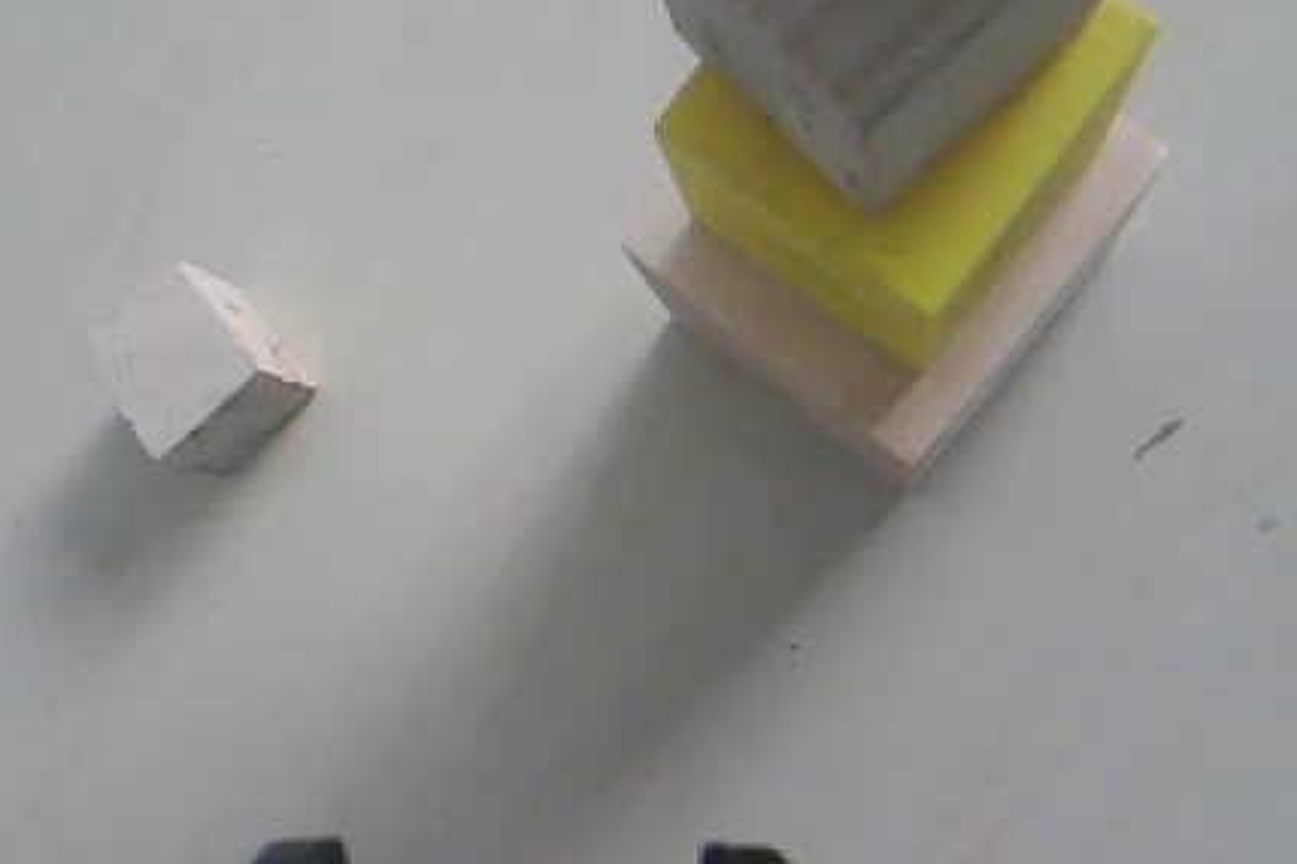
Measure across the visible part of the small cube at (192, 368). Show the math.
Real size ≈ 5.3 cm
Edge pixels: (135, 302), (259, 447)
Size in pixels = sqrt((259 - 135)^2 + (447 - 302)^2) = 191 px
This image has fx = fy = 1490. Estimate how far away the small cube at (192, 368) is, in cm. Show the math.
Depth = focal length * real size / size in pixels = 1490 * 5.3 / 191 = 41.3 cm
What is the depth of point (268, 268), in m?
0.434
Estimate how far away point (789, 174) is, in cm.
25.9
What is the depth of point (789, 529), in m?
0.394
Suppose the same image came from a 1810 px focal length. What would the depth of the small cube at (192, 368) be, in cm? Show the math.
Depth = focal length * real size / size in pixels = 1810 * 5.3 / 191 = 50.2 cm
